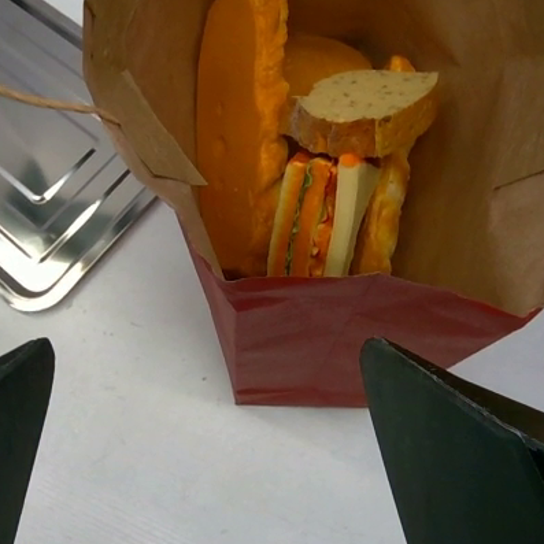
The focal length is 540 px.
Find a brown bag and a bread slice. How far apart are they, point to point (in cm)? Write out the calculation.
Brown bag: at (484, 3), depth ≈ 33.6 cm
Bread slice: at (359, 113), depth ≈ 32.4 cm
Difference in the image plane ≈ 11.0 cm
Depth difference = 33.6 - 32.4 = 1.2 cm
Total distance = √(difference in the image plane² + depth difference²) = √(11.0² + 1.2²) = 11.1 cm
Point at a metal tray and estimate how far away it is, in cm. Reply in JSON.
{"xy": [25, 188], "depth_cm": 52.7}
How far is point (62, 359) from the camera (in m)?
0.47
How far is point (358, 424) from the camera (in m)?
0.44
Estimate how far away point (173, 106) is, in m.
0.40
